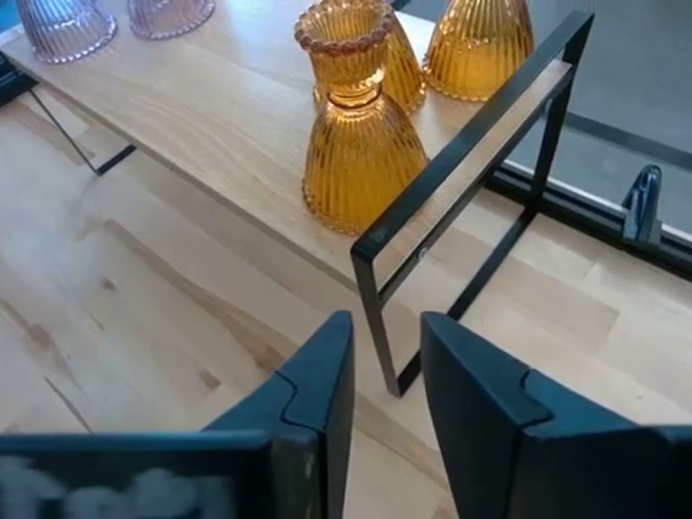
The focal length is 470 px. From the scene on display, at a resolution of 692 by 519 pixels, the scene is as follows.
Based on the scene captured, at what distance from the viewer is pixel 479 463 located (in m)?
0.075

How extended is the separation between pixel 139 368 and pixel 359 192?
257 mm

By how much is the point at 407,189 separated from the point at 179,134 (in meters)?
0.168

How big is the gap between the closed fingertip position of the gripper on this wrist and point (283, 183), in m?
0.166

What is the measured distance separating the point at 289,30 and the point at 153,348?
0.268 meters

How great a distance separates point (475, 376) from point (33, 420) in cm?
39.9

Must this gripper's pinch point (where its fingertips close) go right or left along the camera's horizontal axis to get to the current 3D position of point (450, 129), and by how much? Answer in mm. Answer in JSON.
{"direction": "right", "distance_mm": 47}

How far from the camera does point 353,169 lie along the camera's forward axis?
213 millimetres

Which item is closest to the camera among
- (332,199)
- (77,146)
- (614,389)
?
(332,199)

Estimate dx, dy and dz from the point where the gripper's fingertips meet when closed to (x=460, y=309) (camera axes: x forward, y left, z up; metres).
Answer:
(0.252, -0.076, -0.021)

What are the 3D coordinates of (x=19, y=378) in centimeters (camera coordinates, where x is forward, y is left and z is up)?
(38.2, 26.5, -9.7)

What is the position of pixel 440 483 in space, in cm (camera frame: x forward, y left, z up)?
(29.6, -6.0, -14.2)

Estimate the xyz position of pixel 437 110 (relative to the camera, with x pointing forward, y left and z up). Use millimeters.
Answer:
(274, -54, 88)

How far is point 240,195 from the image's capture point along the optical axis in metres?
0.257

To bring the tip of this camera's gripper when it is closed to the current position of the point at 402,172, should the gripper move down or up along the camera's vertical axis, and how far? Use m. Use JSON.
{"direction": "up", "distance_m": 0.058}

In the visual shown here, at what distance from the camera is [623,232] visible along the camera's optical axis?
0.355 meters

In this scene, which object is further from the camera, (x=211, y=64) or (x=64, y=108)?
(x=64, y=108)

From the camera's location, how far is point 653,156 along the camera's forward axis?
1493mm

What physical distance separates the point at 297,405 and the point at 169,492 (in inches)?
1.22

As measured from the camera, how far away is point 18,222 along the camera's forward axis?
0.486 m

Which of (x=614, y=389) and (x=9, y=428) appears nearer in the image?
(x=614, y=389)

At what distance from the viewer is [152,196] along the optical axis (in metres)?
0.479

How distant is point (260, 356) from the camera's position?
36.2 centimetres

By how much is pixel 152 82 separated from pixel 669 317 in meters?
0.408

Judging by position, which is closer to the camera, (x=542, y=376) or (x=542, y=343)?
(x=542, y=376)

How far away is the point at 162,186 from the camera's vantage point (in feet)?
1.592

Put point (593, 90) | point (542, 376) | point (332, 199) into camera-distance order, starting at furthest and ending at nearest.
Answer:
point (593, 90)
point (332, 199)
point (542, 376)
